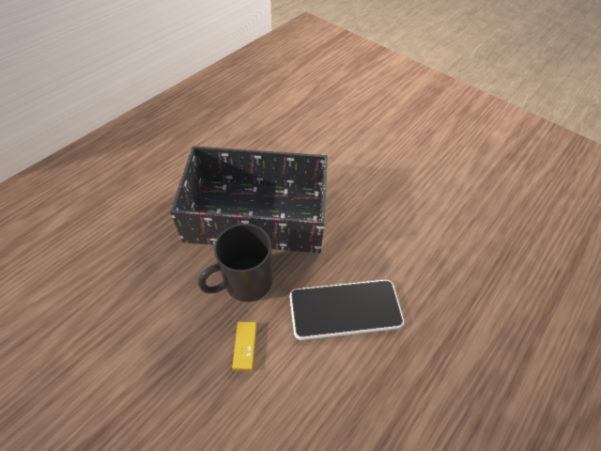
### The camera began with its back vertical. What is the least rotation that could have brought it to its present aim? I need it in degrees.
approximately 55°

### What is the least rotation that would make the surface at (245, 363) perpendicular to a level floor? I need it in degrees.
approximately 89°

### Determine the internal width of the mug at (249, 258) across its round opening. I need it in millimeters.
approximately 68 mm

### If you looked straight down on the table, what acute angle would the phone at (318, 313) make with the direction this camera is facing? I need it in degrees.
approximately 81°

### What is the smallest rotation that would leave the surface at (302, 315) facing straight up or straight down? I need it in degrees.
approximately 0°

